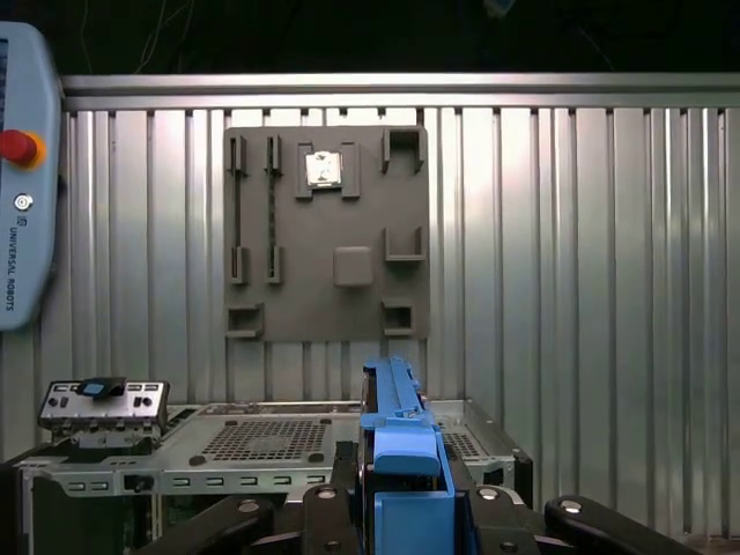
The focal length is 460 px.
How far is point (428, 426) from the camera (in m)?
0.14
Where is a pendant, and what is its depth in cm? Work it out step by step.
Pixel: (24, 174)
Edges: (30, 26), (30, 319)
Size in pixels = 319 − 26 = 293 px
Real size ≈ 28.0 cm
Depth = focal length × real size ÷ size in pixels = 460 × 28.0 ÷ 293 = 44.0 cm
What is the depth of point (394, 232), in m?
0.46
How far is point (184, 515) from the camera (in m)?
0.45
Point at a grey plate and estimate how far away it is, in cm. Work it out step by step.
Pixel: (324, 230)
Edges: (324, 126), (329, 341)
Size in pixels = √((329 − 324)² + (341 − 126)²) = 215 px
Real size ≈ 21.6 cm
Depth = focal length × real size ÷ size in pixels = 460 × 21.6 ÷ 215 = 46.2 cm
